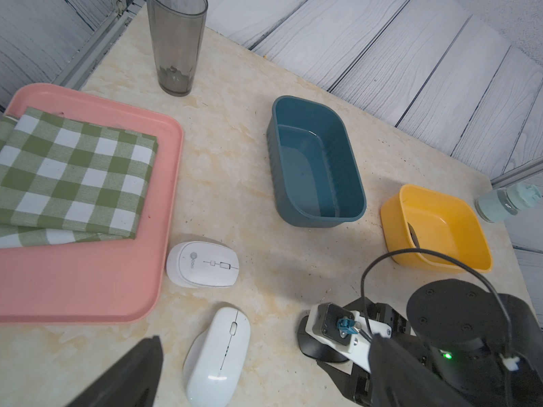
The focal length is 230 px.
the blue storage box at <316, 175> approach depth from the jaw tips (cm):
39
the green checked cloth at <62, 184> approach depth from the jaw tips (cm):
20
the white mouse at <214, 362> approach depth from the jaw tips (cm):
10
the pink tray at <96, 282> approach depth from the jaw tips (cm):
15
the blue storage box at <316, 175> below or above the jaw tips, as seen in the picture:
above
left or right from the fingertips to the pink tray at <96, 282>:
left
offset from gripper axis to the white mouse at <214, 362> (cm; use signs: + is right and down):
-5, 18
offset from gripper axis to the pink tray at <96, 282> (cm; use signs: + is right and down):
-19, 10
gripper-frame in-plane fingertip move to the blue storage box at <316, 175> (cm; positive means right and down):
12, 6
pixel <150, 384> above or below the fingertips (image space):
below
